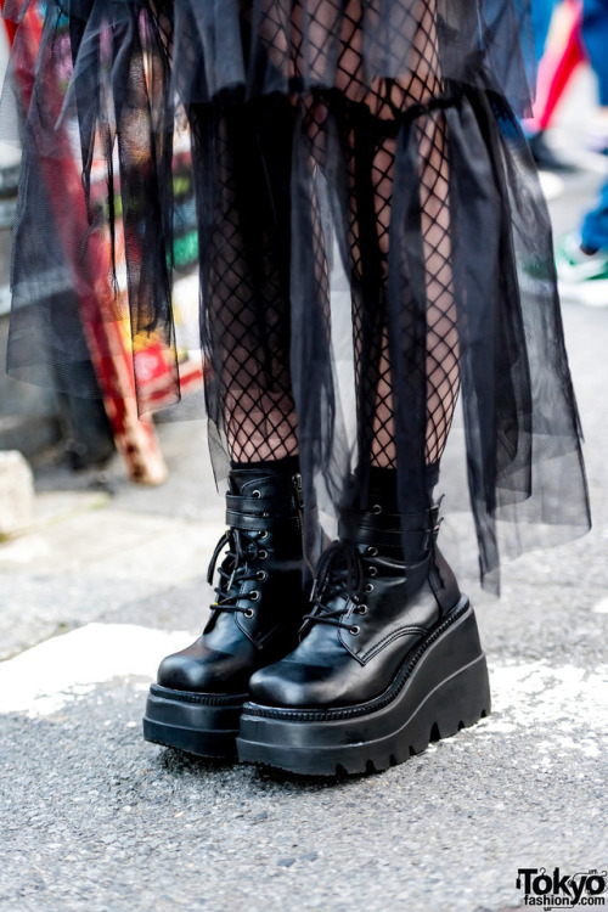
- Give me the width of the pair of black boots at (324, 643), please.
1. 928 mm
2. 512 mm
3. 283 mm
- 3
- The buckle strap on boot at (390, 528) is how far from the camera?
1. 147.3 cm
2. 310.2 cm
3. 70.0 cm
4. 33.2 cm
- 1
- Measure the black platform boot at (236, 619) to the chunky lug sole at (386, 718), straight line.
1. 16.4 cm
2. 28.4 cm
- 1
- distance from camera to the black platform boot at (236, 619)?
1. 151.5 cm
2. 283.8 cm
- 1
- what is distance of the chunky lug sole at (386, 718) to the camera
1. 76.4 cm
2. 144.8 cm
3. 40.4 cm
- 2
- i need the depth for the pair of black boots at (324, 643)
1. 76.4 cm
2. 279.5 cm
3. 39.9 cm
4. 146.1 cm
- 4
